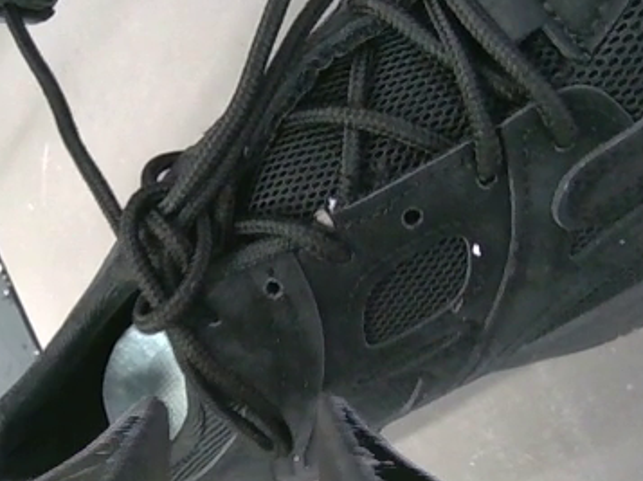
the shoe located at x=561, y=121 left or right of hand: Right
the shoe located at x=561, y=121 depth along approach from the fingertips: 2.6 centimetres
